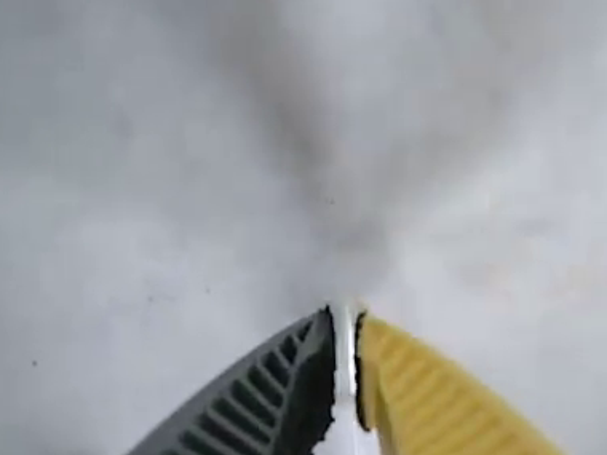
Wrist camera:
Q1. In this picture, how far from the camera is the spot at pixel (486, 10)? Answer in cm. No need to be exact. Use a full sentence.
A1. From the viewpoint of this photo, the spot at pixel (486, 10) is 9 centimetres away.

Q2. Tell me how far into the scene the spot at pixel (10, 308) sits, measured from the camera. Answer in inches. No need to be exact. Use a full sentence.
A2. The spot at pixel (10, 308) lies at roughly 6 inches from the camera.

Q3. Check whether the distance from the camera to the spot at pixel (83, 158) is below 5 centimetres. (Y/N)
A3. N

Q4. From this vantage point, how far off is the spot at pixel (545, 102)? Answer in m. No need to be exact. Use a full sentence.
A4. Seen from the camera, the spot at pixel (545, 102) lies at a depth of 0.10 metres.

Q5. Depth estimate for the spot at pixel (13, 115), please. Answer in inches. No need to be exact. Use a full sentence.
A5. From the lens, the spot at pixel (13, 115) is about 5 inches away.

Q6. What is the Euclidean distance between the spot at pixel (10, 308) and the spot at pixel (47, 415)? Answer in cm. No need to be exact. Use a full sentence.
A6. Going straight from the spot at pixel (10, 308) to the spot at pixel (47, 415) covers 4 centimetres.

